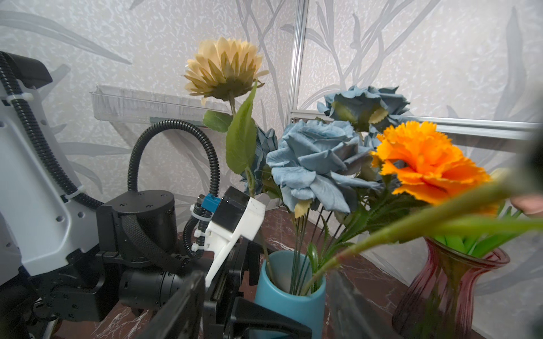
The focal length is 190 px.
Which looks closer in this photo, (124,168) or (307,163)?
(307,163)

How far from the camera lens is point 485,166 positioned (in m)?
0.400

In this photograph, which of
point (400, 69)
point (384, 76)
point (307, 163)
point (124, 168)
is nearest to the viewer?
point (307, 163)

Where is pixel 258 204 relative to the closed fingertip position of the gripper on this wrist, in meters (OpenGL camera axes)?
(-0.007, 0.020, -0.090)

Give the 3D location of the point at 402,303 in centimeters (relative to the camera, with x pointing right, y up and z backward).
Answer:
(27.0, -24.5, -37.5)

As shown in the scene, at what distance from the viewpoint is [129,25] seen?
1.643ft

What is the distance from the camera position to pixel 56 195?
18.2cm

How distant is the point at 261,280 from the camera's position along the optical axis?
20.4cm

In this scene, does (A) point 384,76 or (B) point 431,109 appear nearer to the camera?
(B) point 431,109

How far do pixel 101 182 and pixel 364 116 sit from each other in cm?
68.7

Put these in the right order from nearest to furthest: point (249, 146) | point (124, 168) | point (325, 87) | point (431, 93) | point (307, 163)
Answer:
point (307, 163)
point (249, 146)
point (431, 93)
point (124, 168)
point (325, 87)

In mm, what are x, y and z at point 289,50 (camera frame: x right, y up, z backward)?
(100, 455, -774)

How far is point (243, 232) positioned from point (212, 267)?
0.152 ft

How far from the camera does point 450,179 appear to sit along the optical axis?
109mm

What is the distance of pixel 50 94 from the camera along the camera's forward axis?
45.9 centimetres

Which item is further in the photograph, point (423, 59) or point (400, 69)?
point (400, 69)

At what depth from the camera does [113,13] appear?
1.570ft

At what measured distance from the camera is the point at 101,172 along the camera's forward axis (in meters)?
0.551

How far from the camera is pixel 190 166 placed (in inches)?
26.78

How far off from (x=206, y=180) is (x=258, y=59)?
1.931ft

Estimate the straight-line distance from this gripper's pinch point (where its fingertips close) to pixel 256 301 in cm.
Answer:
14.1

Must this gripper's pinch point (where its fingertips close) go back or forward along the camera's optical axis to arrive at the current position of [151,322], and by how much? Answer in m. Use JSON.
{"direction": "back", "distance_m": 0.031}

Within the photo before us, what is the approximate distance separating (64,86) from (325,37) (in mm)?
783

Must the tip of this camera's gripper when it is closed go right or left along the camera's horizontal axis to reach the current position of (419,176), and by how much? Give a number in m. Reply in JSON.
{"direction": "right", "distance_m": 0.092}

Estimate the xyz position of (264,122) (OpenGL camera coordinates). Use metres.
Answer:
(-0.003, 0.189, -0.800)

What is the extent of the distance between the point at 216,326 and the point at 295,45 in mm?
863

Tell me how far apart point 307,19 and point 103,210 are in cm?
86.6
